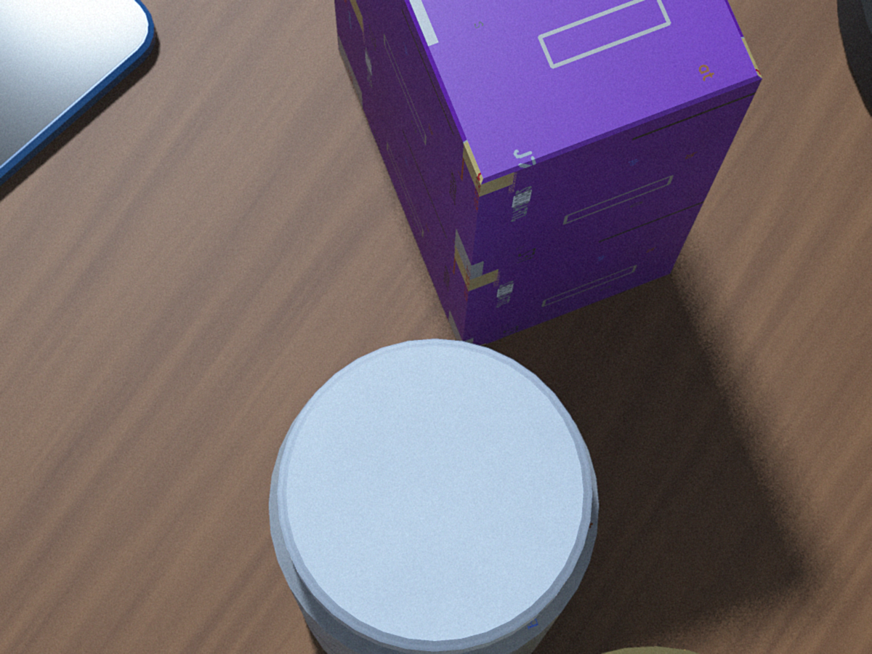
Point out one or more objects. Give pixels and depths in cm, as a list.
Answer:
- jar (433,504): 46.4 cm

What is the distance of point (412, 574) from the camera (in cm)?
46.1

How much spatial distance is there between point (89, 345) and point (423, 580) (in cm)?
17.4

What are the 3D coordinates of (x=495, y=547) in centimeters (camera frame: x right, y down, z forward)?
(1.2, 4.5, 46.2)

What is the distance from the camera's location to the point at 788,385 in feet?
1.976

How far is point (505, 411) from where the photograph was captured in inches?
18.45

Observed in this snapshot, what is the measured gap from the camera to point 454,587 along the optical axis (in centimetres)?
46.1

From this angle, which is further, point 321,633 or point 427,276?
point 427,276

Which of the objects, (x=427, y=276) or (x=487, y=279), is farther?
(x=427, y=276)

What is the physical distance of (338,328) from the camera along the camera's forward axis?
60.4 cm

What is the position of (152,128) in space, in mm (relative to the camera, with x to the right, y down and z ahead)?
(-77, -54, 615)

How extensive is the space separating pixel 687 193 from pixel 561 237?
0.106 feet

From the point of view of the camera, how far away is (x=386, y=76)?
0.533 m

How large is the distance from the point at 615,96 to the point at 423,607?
0.110 m

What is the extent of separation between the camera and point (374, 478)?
1.526 feet

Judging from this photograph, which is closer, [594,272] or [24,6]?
[594,272]

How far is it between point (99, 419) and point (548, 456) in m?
0.173

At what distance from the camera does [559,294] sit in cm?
57.7
